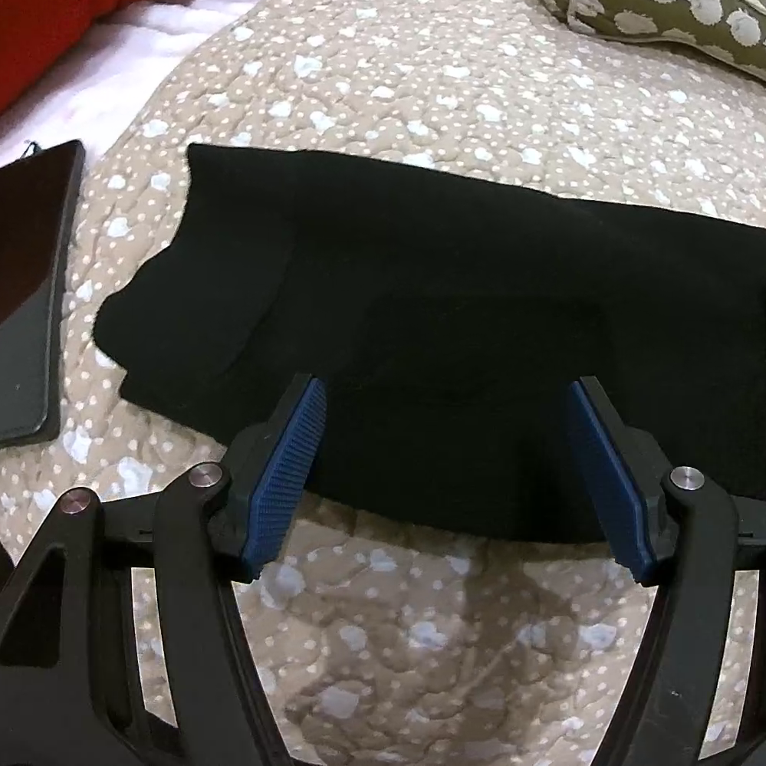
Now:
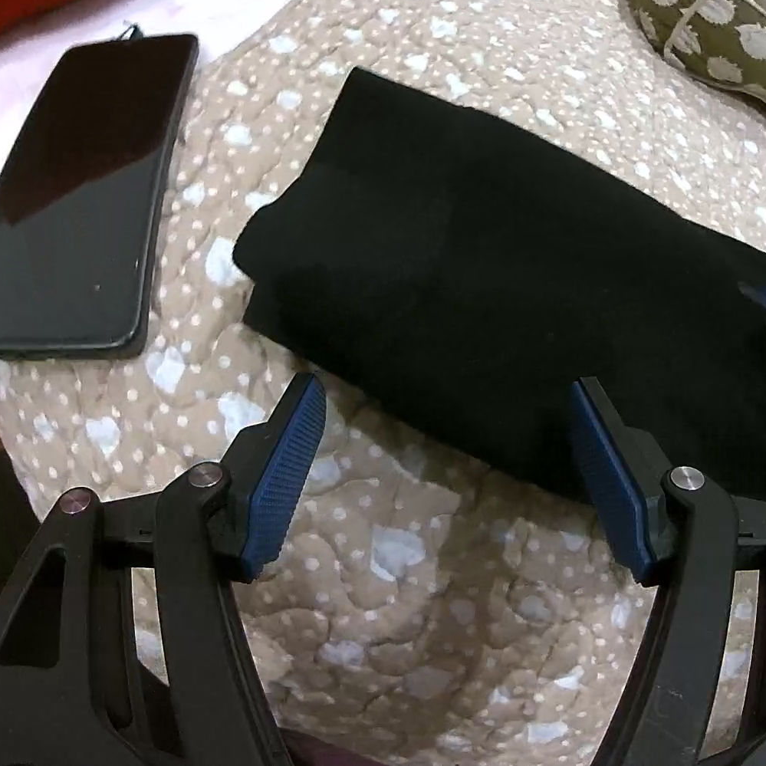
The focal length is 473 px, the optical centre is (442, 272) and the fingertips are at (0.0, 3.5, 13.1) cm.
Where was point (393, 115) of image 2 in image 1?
[220, 178]
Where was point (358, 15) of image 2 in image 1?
[222, 78]
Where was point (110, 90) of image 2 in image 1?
[13, 209]
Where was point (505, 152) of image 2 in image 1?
[321, 189]
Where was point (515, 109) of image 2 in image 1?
[382, 129]
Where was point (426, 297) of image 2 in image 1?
[248, 353]
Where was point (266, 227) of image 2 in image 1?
[120, 313]
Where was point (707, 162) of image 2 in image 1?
[620, 126]
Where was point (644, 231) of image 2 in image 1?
[510, 234]
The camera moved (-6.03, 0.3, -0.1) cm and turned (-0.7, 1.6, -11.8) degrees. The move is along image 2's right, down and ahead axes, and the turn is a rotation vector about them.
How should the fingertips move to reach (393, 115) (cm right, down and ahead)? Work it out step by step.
Match in image 1: (220, 178)
Lens distortion: too large to triangulate
Estimated depth ≈ 16.8 cm
Right of the camera ≈ -1.8 cm
Down from the camera ≈ -5.8 cm
Offset = (right, down, depth) - fingertips = (-1.8, -5.8, 16.8) - (0.0, 3.5, 13.1) = (-1.8, -9.3, 3.7) cm
Would the fingertips close on that exact spot? no
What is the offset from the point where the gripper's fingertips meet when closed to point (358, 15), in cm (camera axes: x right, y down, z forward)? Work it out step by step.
Match in image 1: (222, 78)
Lens distortion: too large to triangulate
Estimated depth ≈ 23.0 cm
Right of the camera ≈ -4.6 cm
Down from the camera ≈ -14.1 cm
Offset = (right, down, depth) - fingertips = (-4.6, -14.1, 23.0) - (0.0, 3.5, 13.1) = (-4.6, -17.6, 9.9) cm
Would the fingertips close on that exact spot? no
